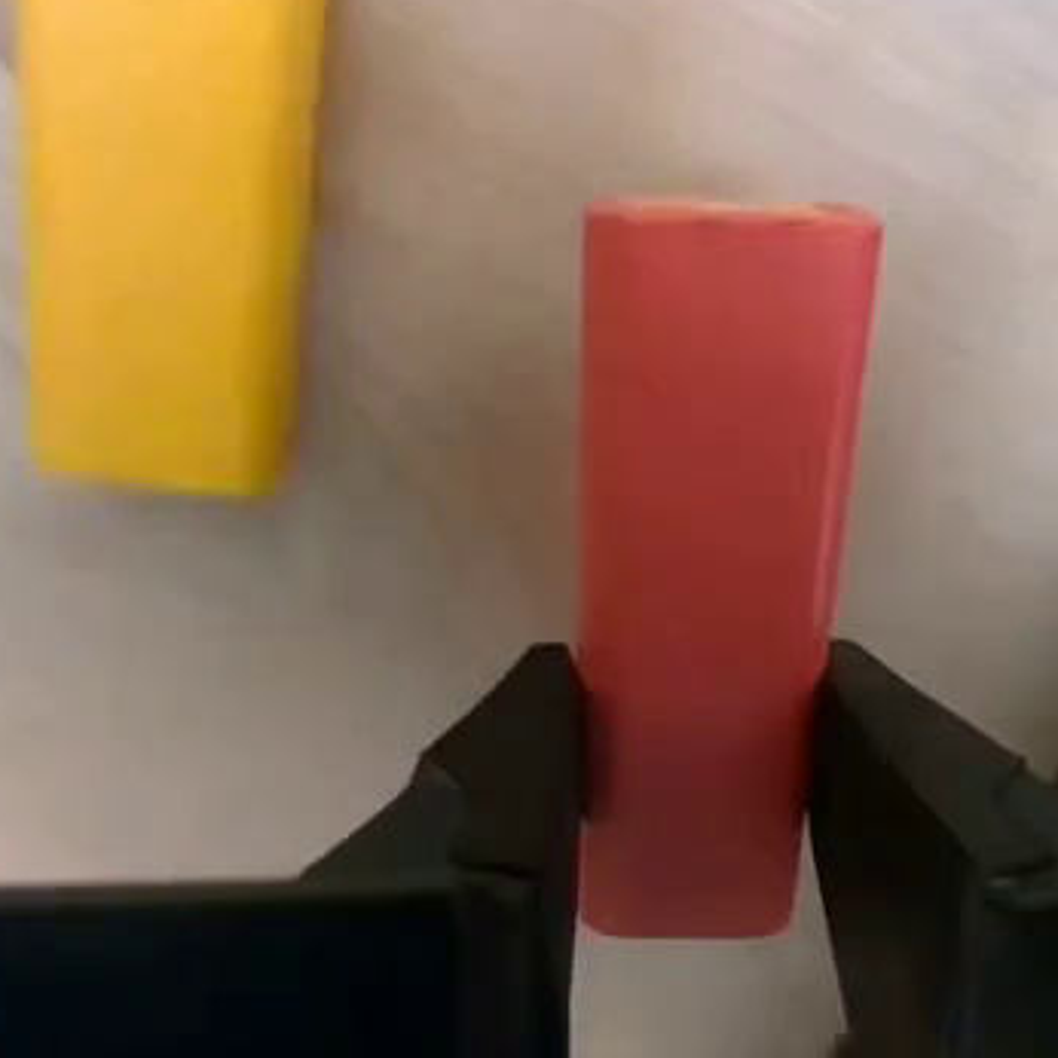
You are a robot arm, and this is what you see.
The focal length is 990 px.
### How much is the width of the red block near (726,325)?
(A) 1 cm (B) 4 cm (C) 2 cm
(C)

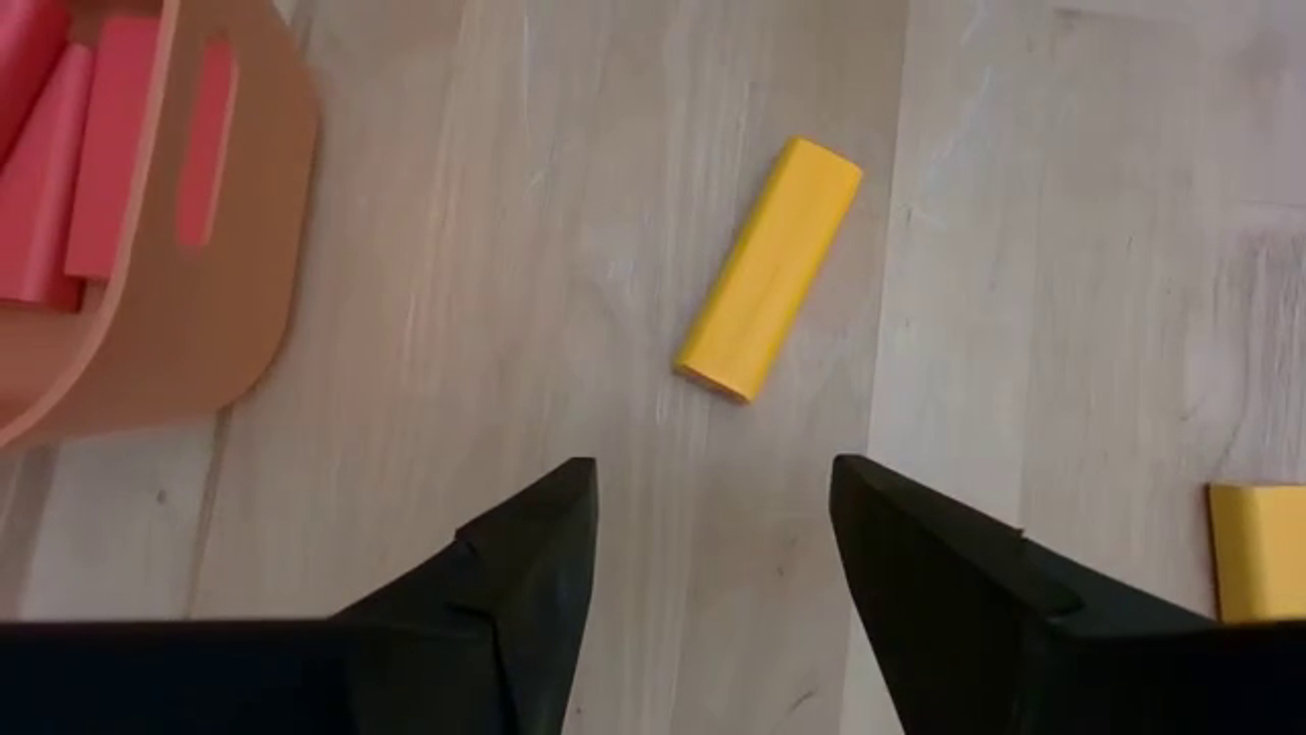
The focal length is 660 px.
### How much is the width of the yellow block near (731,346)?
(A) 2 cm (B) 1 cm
(A)

